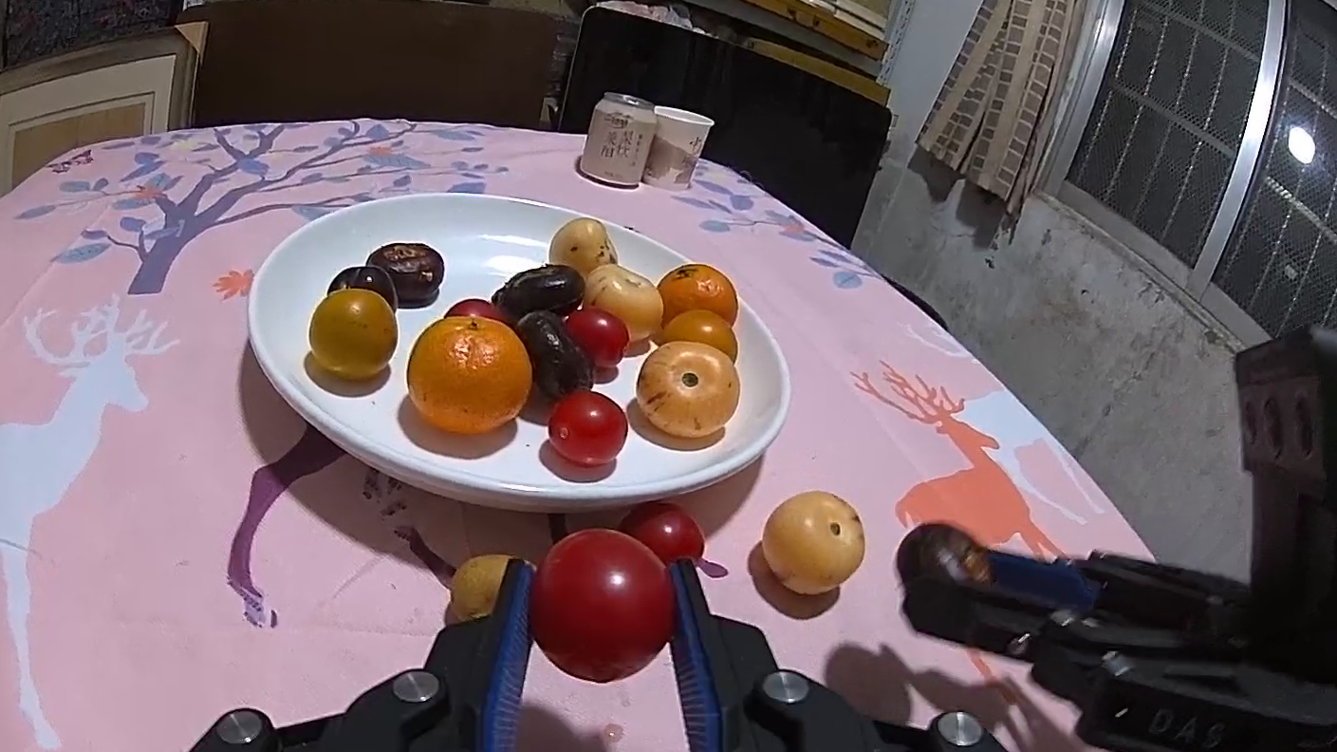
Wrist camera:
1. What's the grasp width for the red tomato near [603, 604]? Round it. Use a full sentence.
The red tomato near [603, 604] is roughly 3 centimeters across.
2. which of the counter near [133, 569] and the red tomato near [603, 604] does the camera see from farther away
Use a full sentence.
Comparing the counter near [133, 569] with the red tomato near [603, 604], the object at greater depth is the counter.
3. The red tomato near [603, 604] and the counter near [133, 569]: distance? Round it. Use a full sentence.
The counter near [133, 569] lies at a distance from the red tomato near [603, 604] of about 16 centimeters.
